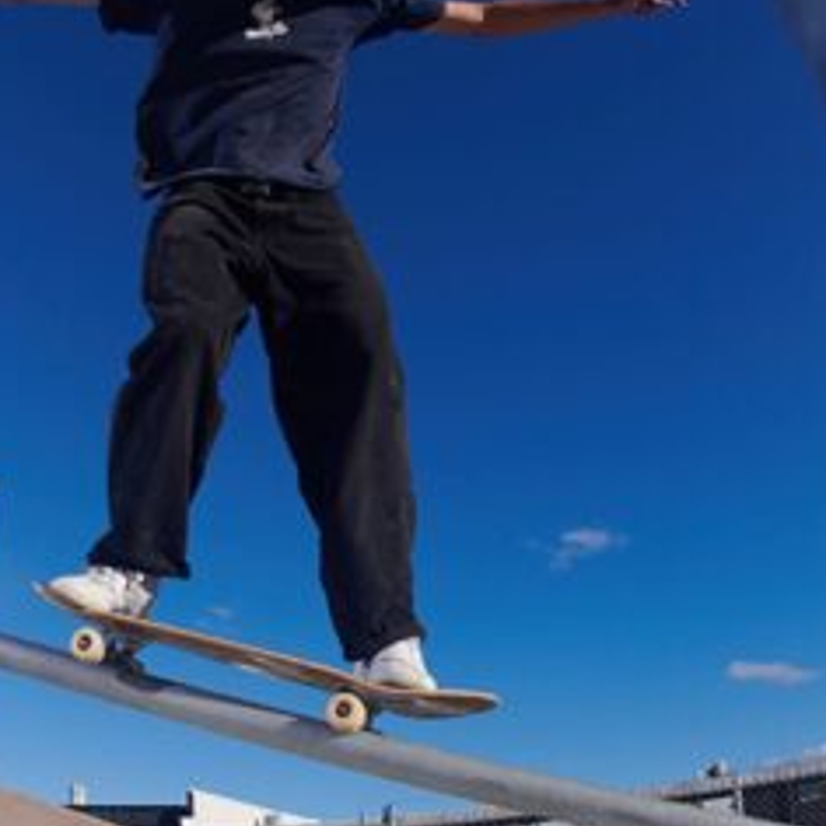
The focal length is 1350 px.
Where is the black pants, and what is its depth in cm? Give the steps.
Pixel: (309, 386)
Edges: (211, 180), (348, 656)
Size in the image = √((348 - 211)² + (656 - 180)²) = 495 px
True size ≈ 90.6 cm
Depth = focal length × true size / size in the image = 1350 × 90.6 / 495 = 247.1 cm
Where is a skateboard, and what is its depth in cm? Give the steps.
Pixel: (267, 663)
Edges: (36, 593), (491, 708)
Size in the image = √((491 - 36)² + (708 - 593)²) = 469 px
True size ≈ 82.6 cm
Depth = focal length × true size / size in the image = 1350 × 82.6 / 469 = 237.8 cm
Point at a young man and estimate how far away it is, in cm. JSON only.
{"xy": [264, 229], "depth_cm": 256.5}
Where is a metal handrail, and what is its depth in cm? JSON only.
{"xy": [484, 785], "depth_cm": 220.1}
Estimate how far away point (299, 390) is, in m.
2.582
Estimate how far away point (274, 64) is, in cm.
266.4
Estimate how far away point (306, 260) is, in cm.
257.0
